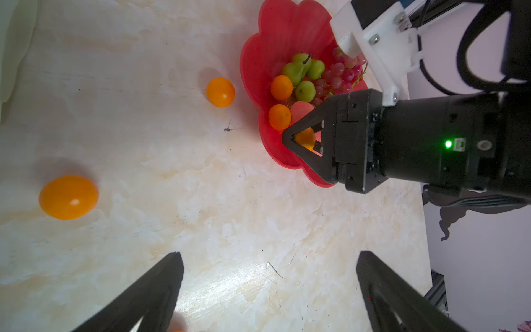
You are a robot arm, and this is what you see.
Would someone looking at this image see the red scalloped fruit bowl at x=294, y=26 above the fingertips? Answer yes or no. yes
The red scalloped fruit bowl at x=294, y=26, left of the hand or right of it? right
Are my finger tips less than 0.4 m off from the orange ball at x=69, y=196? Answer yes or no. yes
